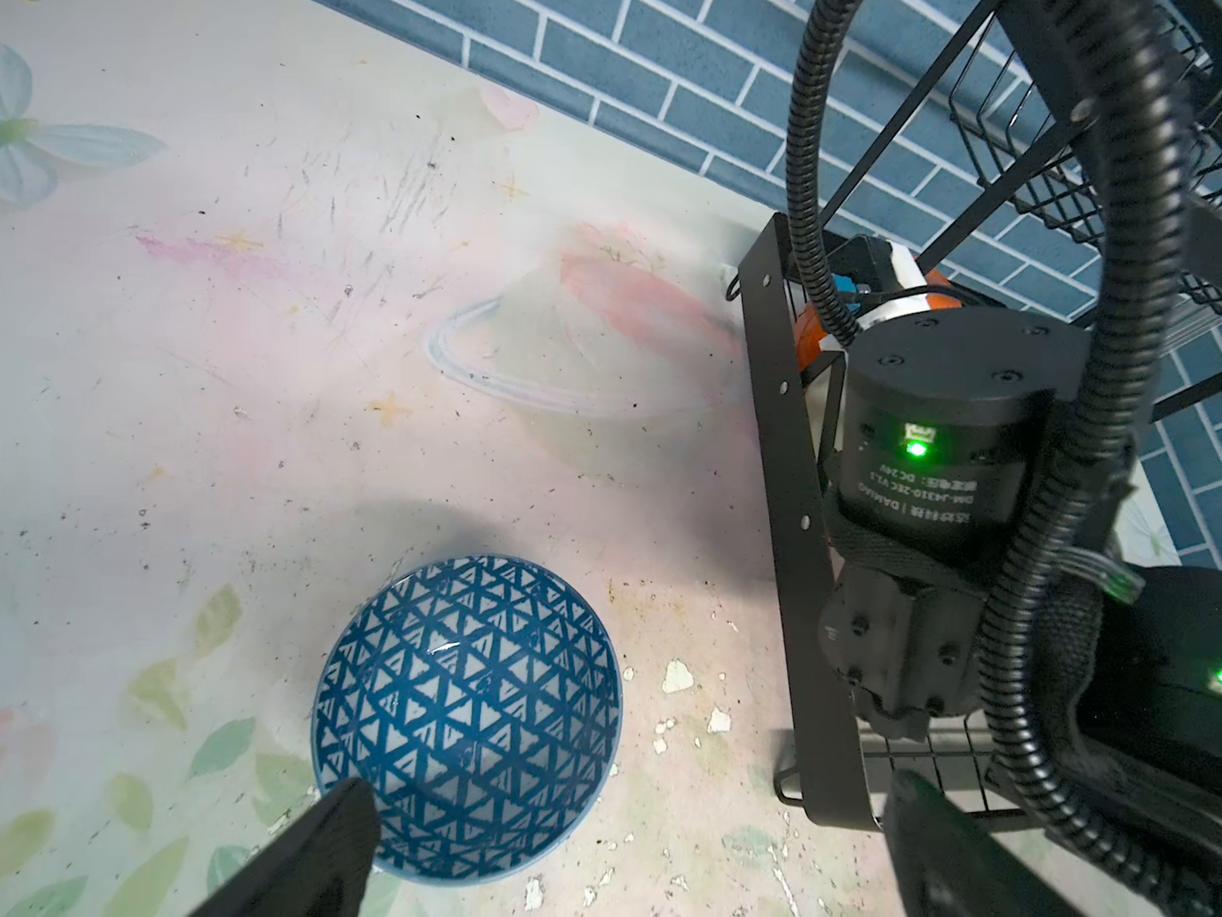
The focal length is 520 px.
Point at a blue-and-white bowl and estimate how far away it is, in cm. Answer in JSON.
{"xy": [467, 699], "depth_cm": 24.9}
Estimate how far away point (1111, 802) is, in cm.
11.9
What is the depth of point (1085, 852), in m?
0.118
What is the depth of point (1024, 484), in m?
0.110
